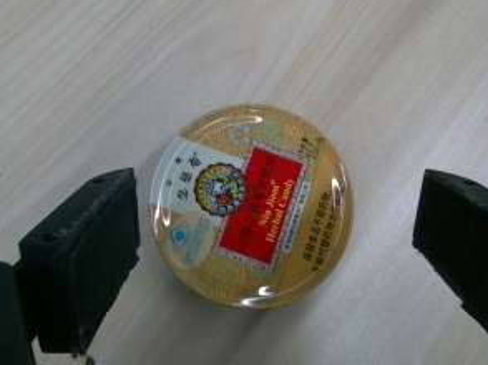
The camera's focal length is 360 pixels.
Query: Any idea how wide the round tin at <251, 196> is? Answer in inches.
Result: 3 inches
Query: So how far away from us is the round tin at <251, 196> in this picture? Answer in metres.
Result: 0.12 metres
